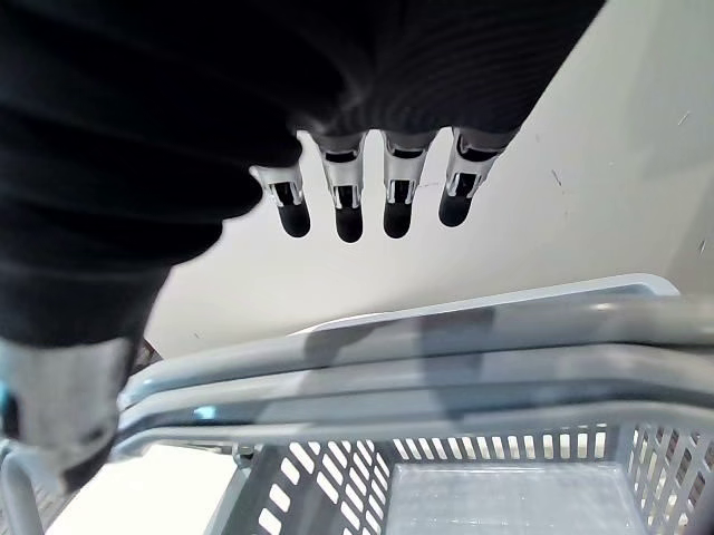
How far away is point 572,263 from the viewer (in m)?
0.499

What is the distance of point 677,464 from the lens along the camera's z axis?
215 mm

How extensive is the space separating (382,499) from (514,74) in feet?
1.296

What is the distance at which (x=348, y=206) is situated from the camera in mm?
160

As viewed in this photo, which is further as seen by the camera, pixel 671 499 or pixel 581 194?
pixel 581 194

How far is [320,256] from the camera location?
0.563 m

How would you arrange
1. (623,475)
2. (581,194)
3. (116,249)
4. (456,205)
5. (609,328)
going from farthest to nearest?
(581,194)
(623,475)
(456,205)
(609,328)
(116,249)

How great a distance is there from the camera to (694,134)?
1.271 feet

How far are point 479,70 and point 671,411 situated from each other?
116 mm

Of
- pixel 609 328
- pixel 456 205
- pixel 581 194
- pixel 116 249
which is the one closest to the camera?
pixel 116 249

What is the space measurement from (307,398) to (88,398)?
3.01 inches

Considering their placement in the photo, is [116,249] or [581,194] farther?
[581,194]

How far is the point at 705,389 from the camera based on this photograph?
93 millimetres

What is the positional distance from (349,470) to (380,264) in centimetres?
31.7

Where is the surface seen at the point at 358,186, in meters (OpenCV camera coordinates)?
(0.005, -0.043, 0.152)

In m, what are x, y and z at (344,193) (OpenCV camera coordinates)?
(-0.002, -0.039, 0.150)

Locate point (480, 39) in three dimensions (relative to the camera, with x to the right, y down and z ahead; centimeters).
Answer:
(2.2, -4.0, 5.6)

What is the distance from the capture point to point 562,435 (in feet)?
1.078

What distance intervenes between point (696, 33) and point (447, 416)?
0.502 metres

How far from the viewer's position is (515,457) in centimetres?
35.3

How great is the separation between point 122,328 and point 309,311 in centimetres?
55.7

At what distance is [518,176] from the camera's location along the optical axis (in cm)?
44.6

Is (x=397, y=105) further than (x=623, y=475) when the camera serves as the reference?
No
